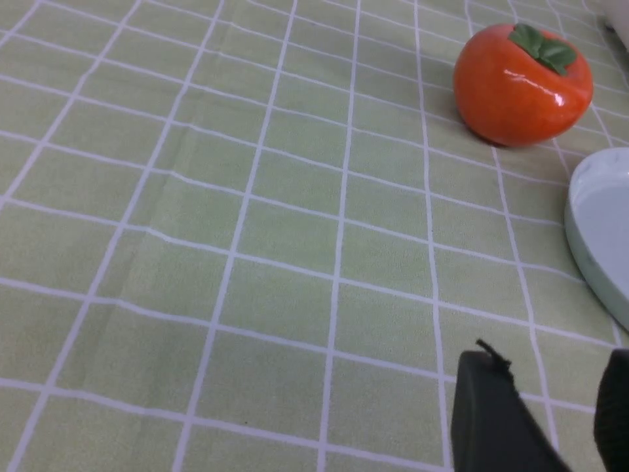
The distance from the camera to the surface at (124,148) comes out to 274 mm.
The image puts the surface at (244,198) at a depth of 273 mm.
Between the surface at (244,198) and the surface at (605,47), the distance is 417 mm.
Depth-wise, the surface at (415,65) exceeds the surface at (521,40) by 70 mm.
Relative to the camera, the surface at (113,157) sits at a depth of 267 mm.
In the real scene, the surface at (415,65) and the surface at (107,182) are separated by 237 mm, point to point.
